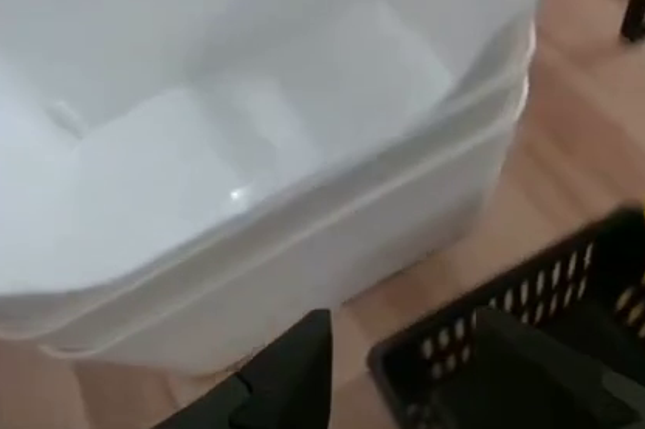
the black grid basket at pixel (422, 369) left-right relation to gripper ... right
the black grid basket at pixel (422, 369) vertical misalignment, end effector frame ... down 5.9 cm
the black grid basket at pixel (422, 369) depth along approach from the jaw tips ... 7.2 cm
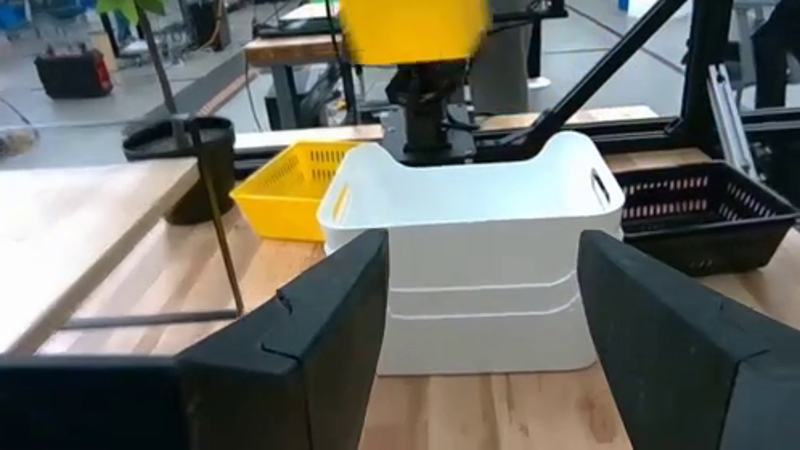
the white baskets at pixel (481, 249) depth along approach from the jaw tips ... 18.8 cm
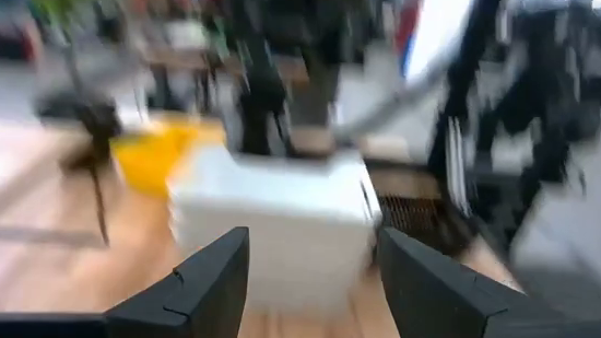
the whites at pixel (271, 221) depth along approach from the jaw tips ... 18.8 cm
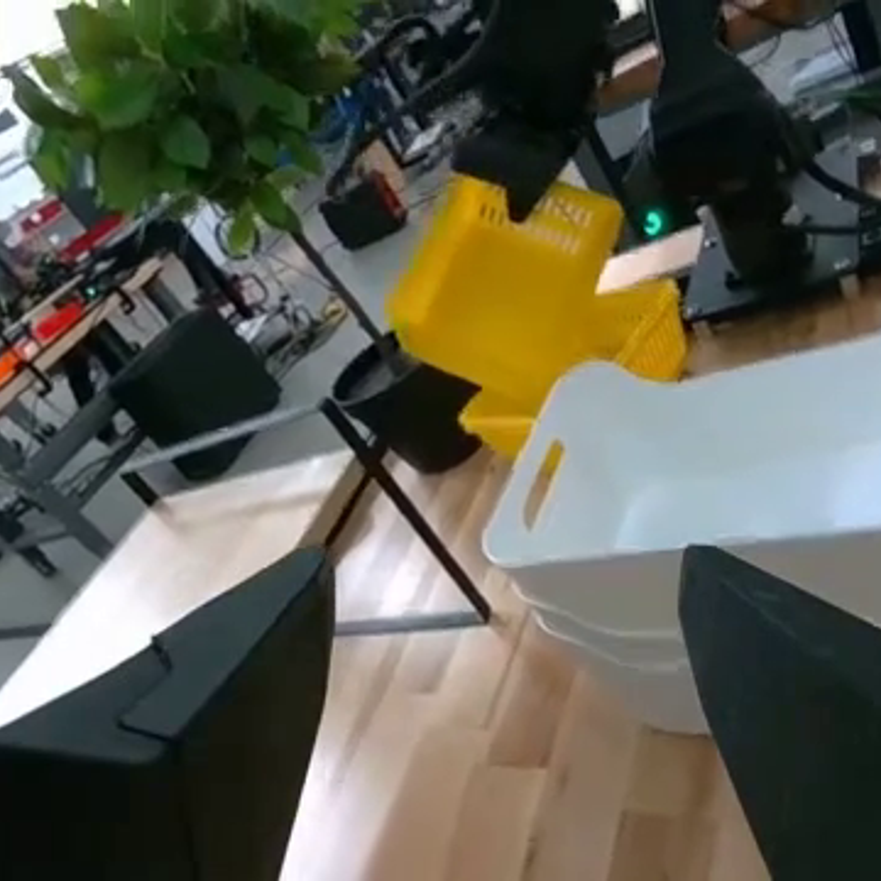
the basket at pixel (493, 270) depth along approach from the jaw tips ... 43.3 cm
